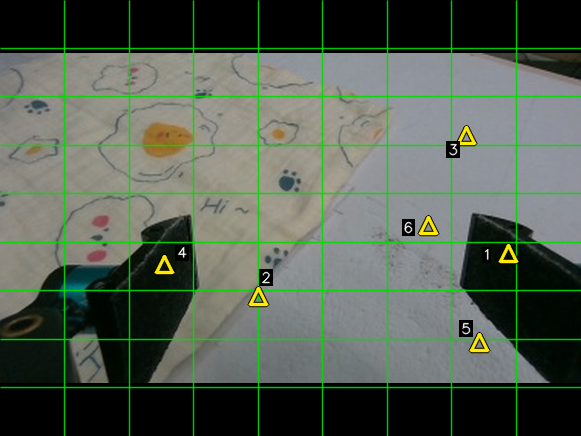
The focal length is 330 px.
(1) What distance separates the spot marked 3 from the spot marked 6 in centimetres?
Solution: 10.5 cm
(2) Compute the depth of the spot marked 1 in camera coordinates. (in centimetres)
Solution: 7.9 cm
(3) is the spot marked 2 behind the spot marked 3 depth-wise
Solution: no
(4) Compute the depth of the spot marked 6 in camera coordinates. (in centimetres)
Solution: 18.4 cm
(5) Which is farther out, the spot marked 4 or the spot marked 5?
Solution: the spot marked 5
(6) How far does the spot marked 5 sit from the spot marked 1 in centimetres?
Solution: 8.1 cm
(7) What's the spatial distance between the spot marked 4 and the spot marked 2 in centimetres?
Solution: 7.3 cm
